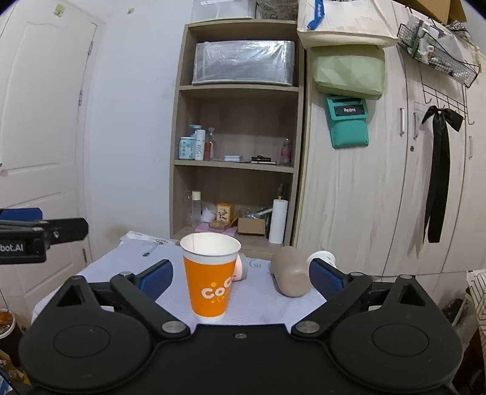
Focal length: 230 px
> Does the orange paper cup at (210, 278) measure less than 4 cm from side to side?
no
> Next: the brown cup at (289, 275) or the orange paper cup at (210, 278), which is closer to the camera?
the orange paper cup
> If I'm looking through this camera, how far away is the pink cup at (242, 267)?
45.9 cm
